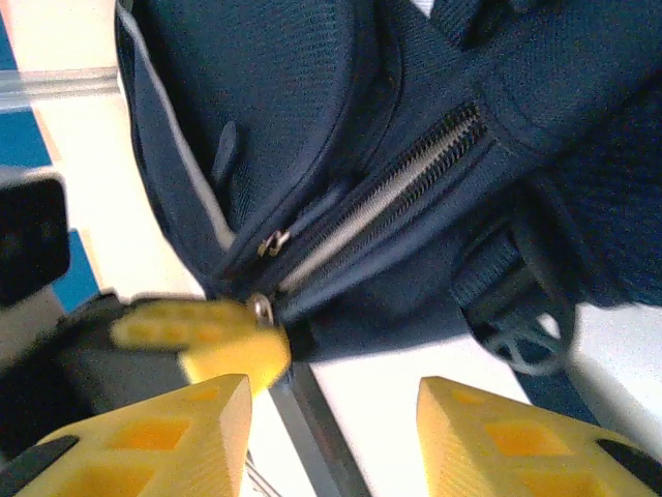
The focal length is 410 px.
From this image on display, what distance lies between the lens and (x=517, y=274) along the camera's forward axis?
0.366 ft

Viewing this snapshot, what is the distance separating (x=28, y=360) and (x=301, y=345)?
0.318ft

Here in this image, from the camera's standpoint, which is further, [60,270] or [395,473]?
[395,473]

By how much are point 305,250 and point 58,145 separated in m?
0.70

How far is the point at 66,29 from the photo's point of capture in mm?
547

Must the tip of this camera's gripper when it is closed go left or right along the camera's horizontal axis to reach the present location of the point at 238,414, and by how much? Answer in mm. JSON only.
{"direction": "left", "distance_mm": 20}

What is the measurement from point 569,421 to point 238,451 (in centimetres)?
6.4

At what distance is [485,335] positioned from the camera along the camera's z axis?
0.402 feet

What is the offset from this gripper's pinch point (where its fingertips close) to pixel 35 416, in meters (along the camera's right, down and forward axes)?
(-0.098, 0.022, 0.038)

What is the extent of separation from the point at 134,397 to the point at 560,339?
14.2cm

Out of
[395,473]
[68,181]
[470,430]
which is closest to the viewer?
[470,430]

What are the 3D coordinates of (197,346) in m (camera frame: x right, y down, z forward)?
(-0.047, 0.035, 0.146)

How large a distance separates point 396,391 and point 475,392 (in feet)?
0.67

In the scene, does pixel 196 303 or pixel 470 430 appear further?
pixel 196 303

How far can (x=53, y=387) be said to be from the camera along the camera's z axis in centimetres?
14.2

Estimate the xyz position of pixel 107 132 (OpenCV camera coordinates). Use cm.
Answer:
(-39.0, -20.4, 70.7)

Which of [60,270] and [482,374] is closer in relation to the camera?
[60,270]

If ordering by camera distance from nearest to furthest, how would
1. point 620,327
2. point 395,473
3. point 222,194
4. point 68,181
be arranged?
point 620,327 < point 222,194 < point 395,473 < point 68,181

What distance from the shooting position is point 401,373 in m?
0.26

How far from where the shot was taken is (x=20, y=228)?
0.14 metres

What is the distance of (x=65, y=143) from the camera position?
0.67 m

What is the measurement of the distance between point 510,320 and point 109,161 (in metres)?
0.75

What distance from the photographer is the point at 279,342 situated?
161 mm

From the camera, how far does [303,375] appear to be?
0.37 m

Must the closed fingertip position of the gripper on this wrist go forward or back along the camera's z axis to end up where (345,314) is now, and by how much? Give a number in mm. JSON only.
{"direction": "forward", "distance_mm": 72}

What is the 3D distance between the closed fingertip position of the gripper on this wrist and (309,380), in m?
0.29

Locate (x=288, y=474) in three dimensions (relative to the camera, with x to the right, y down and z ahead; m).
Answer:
(-0.057, 0.312, 0.557)
